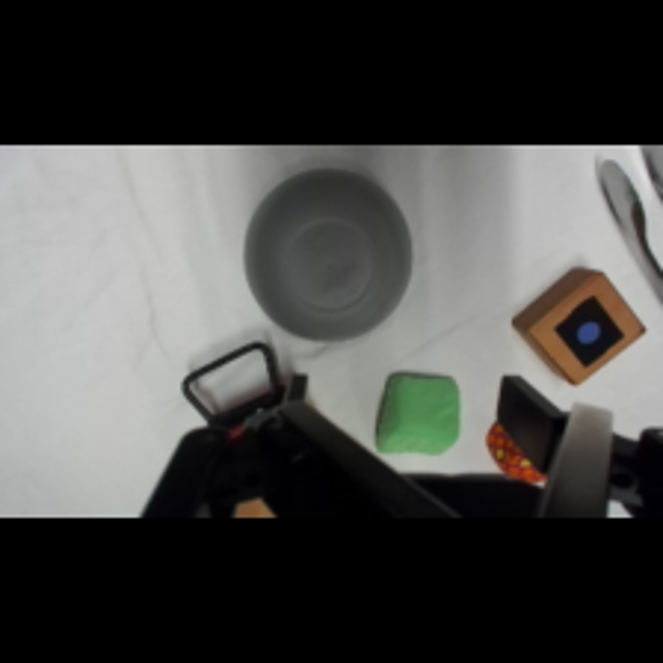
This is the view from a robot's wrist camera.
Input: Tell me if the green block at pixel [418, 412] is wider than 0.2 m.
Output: No
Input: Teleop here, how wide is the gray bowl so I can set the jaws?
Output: 0.153 m
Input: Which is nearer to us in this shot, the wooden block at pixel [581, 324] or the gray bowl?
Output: The gray bowl
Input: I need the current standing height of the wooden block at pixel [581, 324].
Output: 0.038 m
